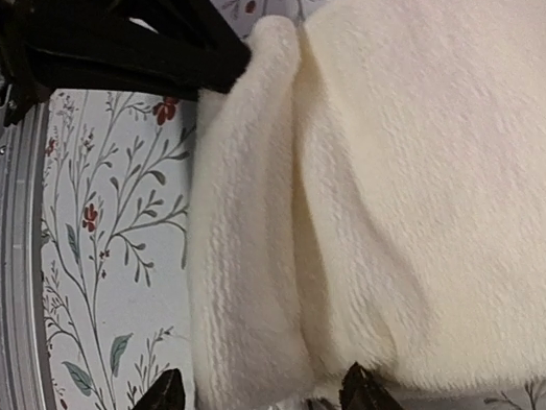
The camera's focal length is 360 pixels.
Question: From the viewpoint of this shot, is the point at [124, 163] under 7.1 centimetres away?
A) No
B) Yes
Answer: A

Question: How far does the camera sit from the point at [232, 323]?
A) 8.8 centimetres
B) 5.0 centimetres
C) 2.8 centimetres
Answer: A

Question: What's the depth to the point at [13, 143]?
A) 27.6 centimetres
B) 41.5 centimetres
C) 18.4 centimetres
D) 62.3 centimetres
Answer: A

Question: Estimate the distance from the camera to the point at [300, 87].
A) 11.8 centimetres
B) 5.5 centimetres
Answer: A

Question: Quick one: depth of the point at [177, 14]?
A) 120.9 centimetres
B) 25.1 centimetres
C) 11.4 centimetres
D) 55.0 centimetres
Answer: C

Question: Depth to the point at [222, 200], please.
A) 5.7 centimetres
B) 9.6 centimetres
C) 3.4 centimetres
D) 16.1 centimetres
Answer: B

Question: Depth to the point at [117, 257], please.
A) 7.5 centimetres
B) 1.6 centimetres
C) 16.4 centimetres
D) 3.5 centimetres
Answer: C

